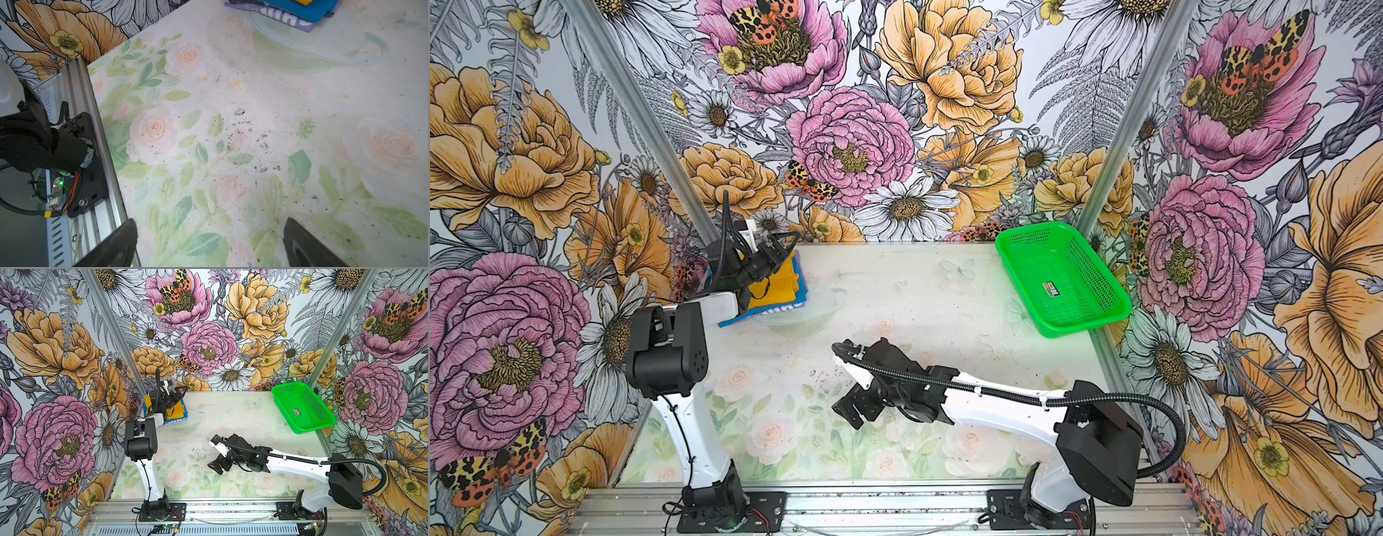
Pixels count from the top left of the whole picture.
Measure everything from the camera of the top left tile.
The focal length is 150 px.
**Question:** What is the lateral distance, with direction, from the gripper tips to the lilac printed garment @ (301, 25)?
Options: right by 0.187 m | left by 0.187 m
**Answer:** right by 0.187 m

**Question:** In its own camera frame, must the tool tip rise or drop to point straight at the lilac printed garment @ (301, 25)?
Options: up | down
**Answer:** up

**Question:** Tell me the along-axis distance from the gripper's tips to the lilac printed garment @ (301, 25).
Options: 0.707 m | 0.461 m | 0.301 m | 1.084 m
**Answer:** 0.301 m

